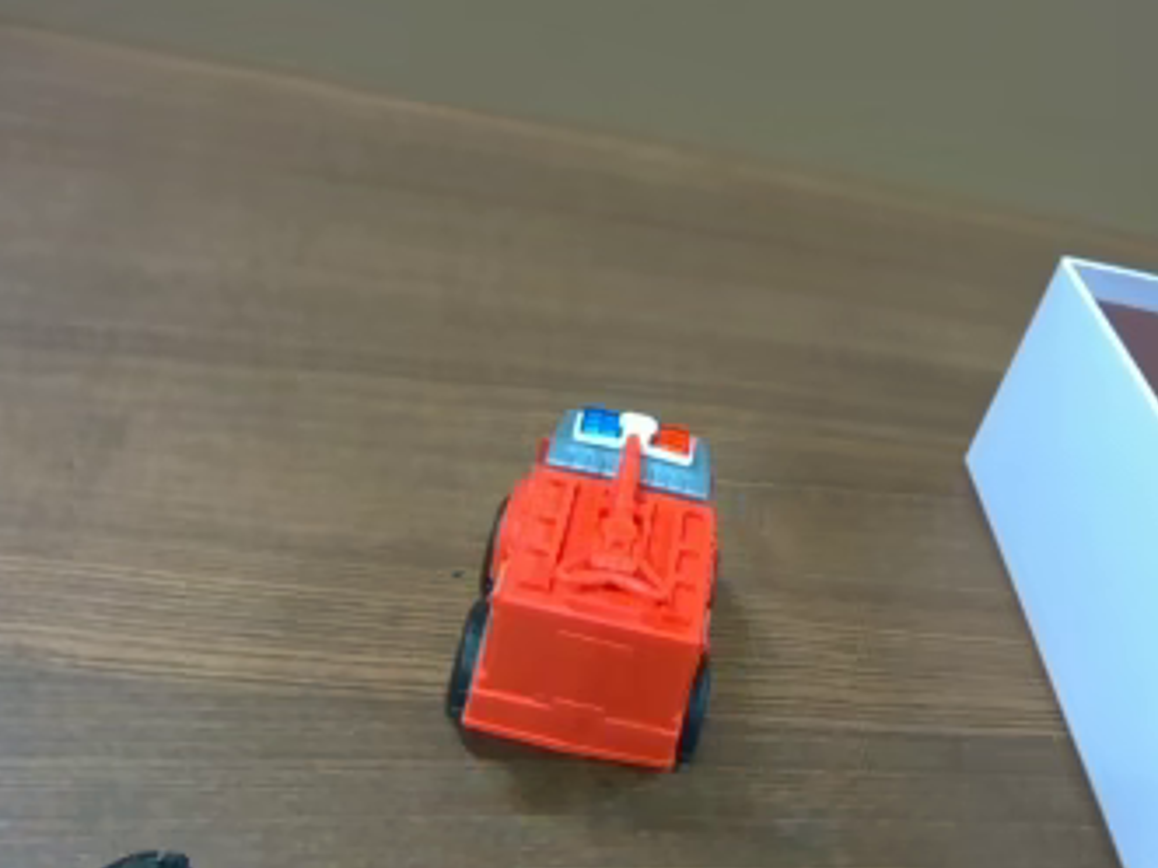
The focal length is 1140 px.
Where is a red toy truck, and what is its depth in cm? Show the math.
Pixel: (579, 677)
Opposite edges: (568, 749), (634, 416)
Size in the image = √((634 − 568)² + (749 − 416)²) = 339 px
Physical size ≈ 8.2 cm
Depth = focal length × physical size ÷ size in the image = 1140 × 8.2 ÷ 339 = 27.6 cm
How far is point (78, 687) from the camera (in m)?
0.270
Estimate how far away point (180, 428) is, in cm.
34.8
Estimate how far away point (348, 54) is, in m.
0.560
